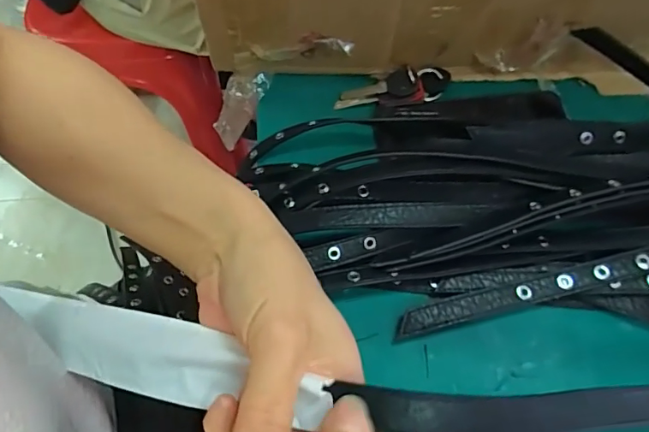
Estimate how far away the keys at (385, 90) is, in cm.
44.0
